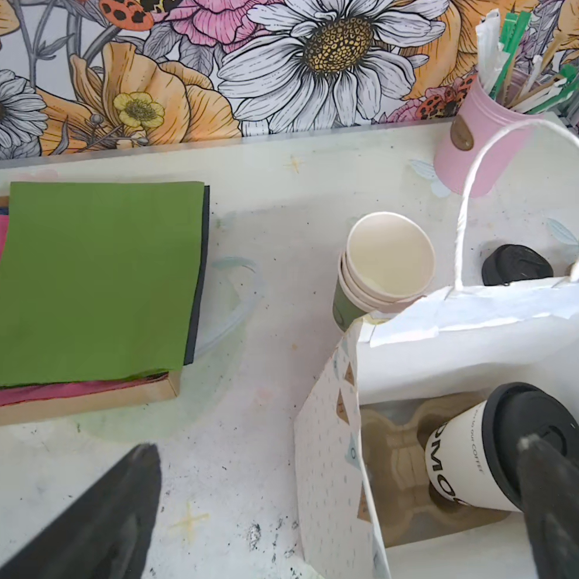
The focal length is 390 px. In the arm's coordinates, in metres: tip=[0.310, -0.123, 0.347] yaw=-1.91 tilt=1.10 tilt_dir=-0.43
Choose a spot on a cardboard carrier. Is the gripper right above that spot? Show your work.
Cardboard carrier: at (393, 451)
Going straight down, the gripper lands at: (270, 526)
Offset right in the image ≈ 0.110 m
Offset up in the image ≈ 0.055 m
Image right, in the arm's axes = (cos(yaw), sin(yaw)) = (cos(-1.91), sin(-1.91)) = (-0.333, -0.943)
Image up, in the arm's axes = (-sin(yaw), cos(yaw)) = (0.943, -0.333)
Move = offset right × image right + offset up × image up = 0.110 × (-0.333, -0.943) + 0.055 × (0.943, -0.333) = (0.015, -0.122) m
New position = tip + move = (0.310, -0.123) + (0.015, -0.122) = (0.325, -0.245) m
Distance to move = √(0.015² + (-0.122)²) = 0.123 m
Lined up (within 0.02 m)? 0.123 ≥ 0.02, so no
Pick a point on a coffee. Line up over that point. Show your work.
Coffee: at (469, 457)
Going straight down, the gripper lands at: (270, 526)
Offset right in the image ≈ 0.143 m
Offset up in the image ≈ 0.038 m
Image right, in the arm's axes = (cos(yaw), sin(yaw)) = (cos(-1.91), sin(-1.91)) = (-0.333, -0.943)
Image up, in the arm's axes = (-sin(yaw), cos(yaw)) = (0.943, -0.333)
Move = offset right × image right + offset up × image up = 0.143 × (-0.333, -0.943) + 0.038 × (0.943, -0.333) = (-0.012, -0.148) m
New position = tip + move = (0.310, -0.123) + (-0.012, -0.148) = (0.298, -0.271) m
Distance to move = √((-0.012)² + (-0.148)²) = 0.148 m
Lined up to begin with (within 0.02 m)? 0.148 ≥ 0.02, so no
